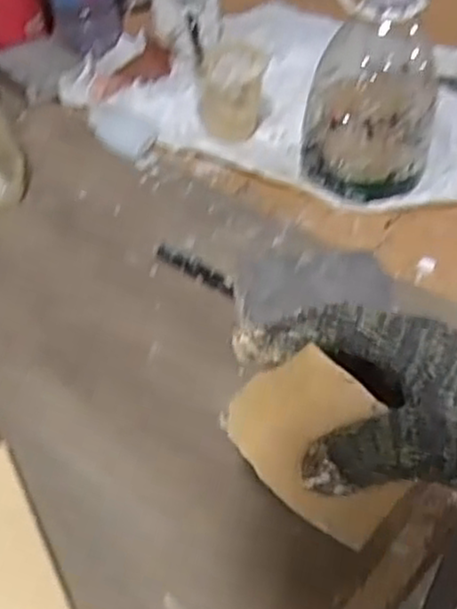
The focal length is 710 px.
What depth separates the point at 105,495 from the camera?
0.400 metres

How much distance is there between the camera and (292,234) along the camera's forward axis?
553 mm

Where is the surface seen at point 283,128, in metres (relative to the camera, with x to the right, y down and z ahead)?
(0.048, -0.159, 0.642)

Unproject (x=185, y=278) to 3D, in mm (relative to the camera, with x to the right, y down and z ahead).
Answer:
(-33, -20, 530)

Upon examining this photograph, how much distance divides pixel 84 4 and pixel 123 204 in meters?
0.285

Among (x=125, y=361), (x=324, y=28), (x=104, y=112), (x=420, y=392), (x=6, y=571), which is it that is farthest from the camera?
(x=324, y=28)

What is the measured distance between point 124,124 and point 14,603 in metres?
0.433

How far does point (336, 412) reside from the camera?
0.311m

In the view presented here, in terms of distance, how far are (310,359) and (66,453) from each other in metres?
0.183

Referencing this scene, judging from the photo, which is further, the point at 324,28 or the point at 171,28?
the point at 324,28

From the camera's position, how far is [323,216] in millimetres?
569

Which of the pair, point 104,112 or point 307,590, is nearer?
point 307,590

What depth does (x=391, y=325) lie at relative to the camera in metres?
0.317

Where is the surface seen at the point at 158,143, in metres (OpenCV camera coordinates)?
(-0.064, -0.146, 0.635)

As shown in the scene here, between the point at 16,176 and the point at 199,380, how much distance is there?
10.22 inches

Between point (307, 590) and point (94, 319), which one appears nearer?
point (307, 590)

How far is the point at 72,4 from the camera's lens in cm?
72.2

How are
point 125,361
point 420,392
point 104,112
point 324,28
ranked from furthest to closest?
point 324,28 > point 104,112 > point 125,361 > point 420,392

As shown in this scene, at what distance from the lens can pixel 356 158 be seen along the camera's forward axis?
547mm

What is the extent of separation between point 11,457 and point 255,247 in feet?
0.793

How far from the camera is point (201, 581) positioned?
366mm

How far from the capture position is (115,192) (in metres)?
0.595

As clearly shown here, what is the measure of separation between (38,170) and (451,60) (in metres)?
0.407
